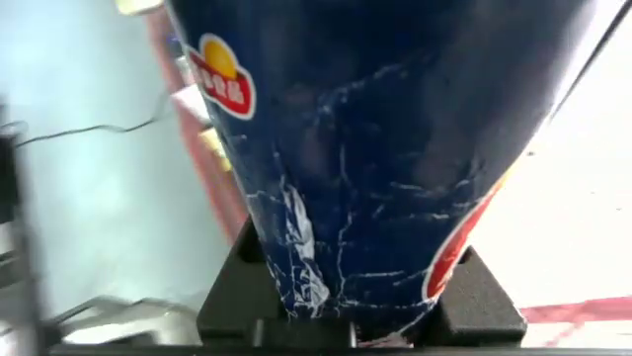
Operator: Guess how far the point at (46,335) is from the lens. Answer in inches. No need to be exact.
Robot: 15
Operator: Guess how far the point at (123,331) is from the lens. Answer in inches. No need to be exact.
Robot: 28
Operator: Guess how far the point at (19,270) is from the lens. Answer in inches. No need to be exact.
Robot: 16
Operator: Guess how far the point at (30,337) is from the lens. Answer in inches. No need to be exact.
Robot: 15
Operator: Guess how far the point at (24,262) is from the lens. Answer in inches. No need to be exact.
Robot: 17
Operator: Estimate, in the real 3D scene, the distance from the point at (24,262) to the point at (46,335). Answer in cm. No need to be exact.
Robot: 10
